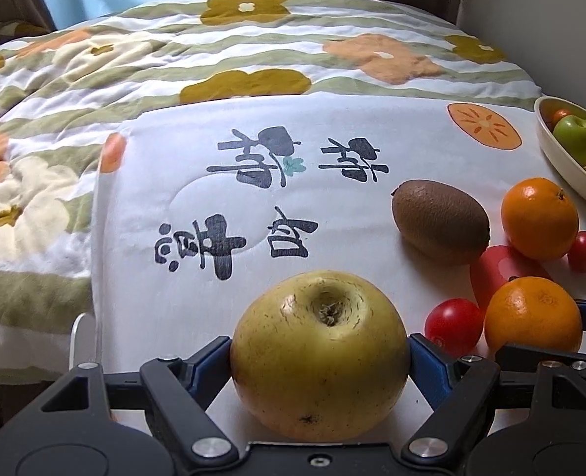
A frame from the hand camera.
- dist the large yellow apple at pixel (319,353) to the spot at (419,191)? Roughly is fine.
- approx 0.13 meters
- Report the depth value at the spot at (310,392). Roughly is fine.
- Its depth is about 0.11 meters.
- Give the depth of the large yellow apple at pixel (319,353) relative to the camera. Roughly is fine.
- Close to 0.11 meters.
